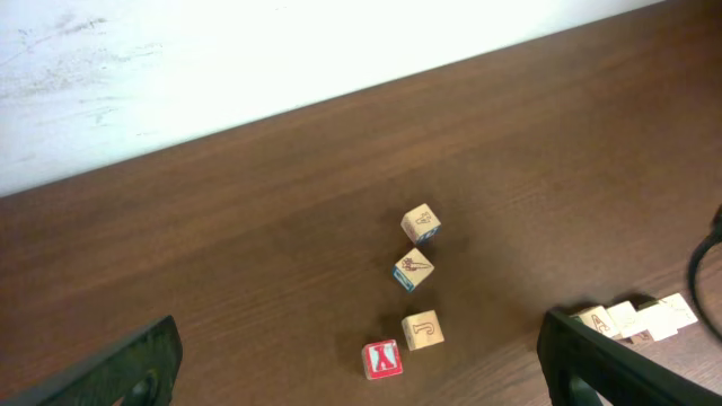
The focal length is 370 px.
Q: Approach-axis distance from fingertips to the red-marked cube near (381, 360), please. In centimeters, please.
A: 16.9 centimeters.
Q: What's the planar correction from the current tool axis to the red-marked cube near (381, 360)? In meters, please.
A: 0.019 meters to the right and 0.207 meters down.
